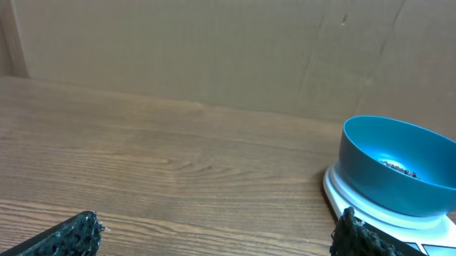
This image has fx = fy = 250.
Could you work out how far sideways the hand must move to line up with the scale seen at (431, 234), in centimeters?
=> To be in line with the scale seen at (431, 234), the fingertips should slide 25.5 centimeters right.
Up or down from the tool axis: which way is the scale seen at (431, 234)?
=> To aim directly at the scale seen at (431, 234), the end effector must shift, in its own frame, down.
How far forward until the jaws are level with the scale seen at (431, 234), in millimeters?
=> Ignoring sideways offset, the scale seen at (431, 234) is ahead of the fingertips along the tool axis by 147 millimeters.
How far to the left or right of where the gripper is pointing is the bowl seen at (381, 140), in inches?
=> Lining my fingers up with the bowl seen at (381, 140) takes a sideways move of 10.1 inches right.
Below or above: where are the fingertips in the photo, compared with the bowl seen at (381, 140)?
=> The fingertips appear below the bowl seen at (381, 140) in the photo.
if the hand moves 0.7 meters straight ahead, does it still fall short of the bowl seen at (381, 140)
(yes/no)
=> no
